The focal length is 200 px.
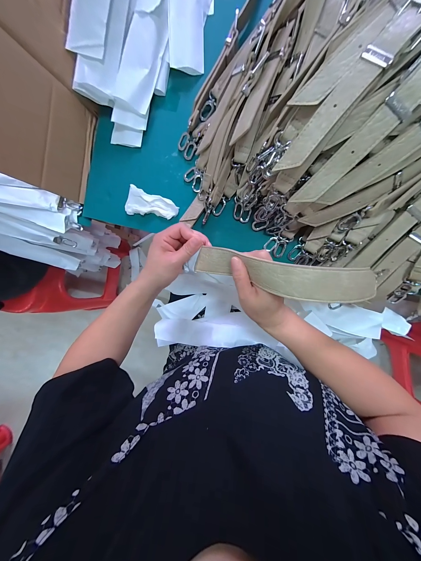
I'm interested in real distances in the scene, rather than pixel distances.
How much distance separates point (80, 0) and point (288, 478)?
645 mm

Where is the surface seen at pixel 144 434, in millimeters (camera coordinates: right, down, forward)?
(-62, 144, 184)

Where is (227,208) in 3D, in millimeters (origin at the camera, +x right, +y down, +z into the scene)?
(30, -127, 346)

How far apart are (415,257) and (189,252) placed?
0.340 m

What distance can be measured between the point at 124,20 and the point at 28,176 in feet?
0.933

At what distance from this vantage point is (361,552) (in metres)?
0.126

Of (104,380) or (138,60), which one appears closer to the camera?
(104,380)

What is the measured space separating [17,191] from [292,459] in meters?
0.562

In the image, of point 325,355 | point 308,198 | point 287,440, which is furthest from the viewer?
point 325,355

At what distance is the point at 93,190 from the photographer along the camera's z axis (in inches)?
14.62

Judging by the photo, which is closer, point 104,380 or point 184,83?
point 104,380

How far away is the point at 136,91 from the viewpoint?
326 mm

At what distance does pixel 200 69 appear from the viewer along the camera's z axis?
1.113 ft

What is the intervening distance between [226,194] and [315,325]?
0.299 meters

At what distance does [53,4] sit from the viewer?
27.7 centimetres

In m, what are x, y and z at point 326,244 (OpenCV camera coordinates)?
(0.182, -0.056, 0.308)

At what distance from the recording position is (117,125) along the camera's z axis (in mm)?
344

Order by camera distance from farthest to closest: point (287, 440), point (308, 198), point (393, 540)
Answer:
point (308, 198) → point (287, 440) → point (393, 540)

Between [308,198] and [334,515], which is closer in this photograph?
[334,515]

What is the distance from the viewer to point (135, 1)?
306 millimetres

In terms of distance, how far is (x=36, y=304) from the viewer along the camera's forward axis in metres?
0.707

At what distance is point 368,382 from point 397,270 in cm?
18.1

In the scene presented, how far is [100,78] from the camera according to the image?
1.023 feet
